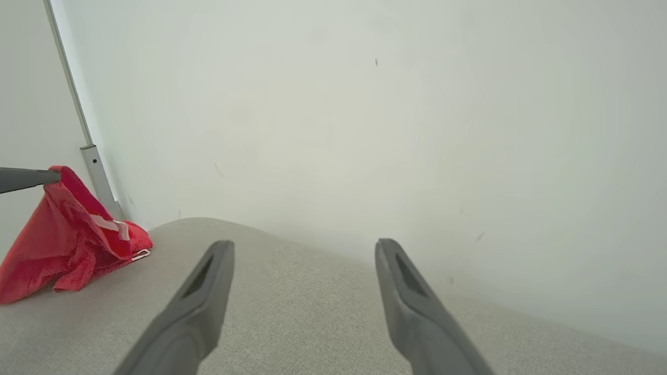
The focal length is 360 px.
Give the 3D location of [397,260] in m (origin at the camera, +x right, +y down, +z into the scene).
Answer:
(0.017, 0.020, 0.097)

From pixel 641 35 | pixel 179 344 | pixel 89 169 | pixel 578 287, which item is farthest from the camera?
pixel 89 169

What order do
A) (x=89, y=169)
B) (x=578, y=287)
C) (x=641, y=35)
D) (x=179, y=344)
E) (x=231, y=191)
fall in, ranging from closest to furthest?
(x=179, y=344), (x=641, y=35), (x=578, y=287), (x=231, y=191), (x=89, y=169)

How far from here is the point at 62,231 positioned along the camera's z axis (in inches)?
17.24

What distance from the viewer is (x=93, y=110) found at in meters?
1.058

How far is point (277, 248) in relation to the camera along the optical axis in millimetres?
501

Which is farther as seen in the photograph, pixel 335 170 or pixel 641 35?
pixel 335 170

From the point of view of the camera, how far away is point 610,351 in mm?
331

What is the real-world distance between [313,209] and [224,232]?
7.65 inches

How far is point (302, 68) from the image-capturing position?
60.8cm

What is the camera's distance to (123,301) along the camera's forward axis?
0.391m

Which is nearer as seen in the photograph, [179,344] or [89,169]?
[179,344]

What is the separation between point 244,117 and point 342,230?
0.984ft

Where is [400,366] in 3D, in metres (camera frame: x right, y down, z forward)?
(0.058, 0.155, 0.300)

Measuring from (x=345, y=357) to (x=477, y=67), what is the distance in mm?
383

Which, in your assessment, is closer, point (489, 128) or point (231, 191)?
point (489, 128)

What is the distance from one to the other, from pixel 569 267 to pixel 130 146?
1069 millimetres

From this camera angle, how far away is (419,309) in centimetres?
8.1

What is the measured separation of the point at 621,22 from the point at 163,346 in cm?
50.2

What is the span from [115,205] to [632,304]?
1303 mm

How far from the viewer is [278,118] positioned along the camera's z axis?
67.0 centimetres

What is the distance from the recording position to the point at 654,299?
0.435m

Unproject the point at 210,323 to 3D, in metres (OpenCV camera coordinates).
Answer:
(-0.029, 0.031, 0.079)
